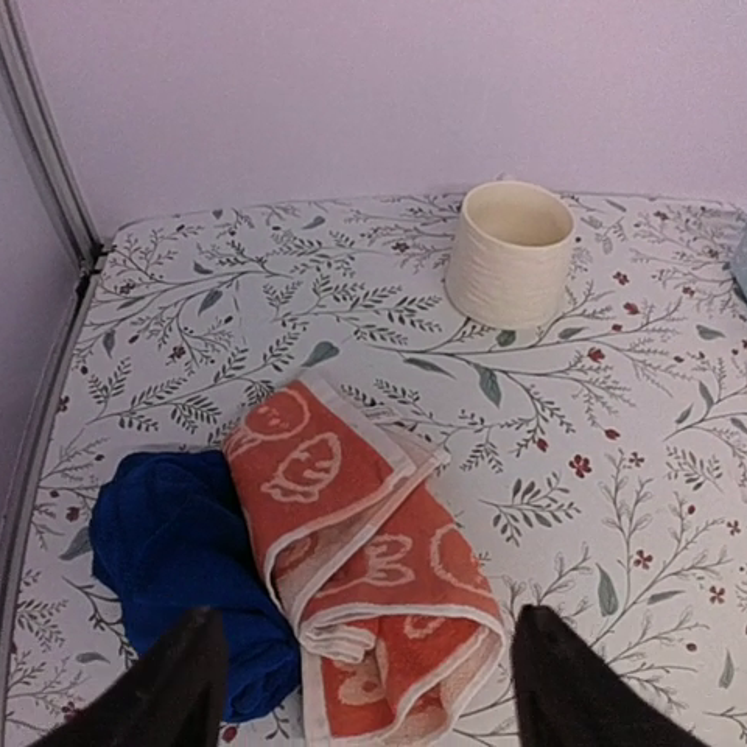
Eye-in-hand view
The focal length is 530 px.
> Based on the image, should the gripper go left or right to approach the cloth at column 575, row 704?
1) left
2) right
2
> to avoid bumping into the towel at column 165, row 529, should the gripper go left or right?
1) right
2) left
1
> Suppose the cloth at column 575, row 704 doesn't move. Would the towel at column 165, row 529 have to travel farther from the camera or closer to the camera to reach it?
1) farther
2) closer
2
